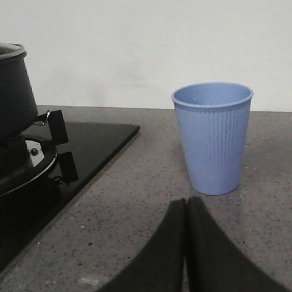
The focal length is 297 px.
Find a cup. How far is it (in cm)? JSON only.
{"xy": [213, 138], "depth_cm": 27.5}
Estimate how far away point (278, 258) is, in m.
0.239
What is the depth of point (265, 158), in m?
0.387
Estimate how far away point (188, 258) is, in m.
0.090
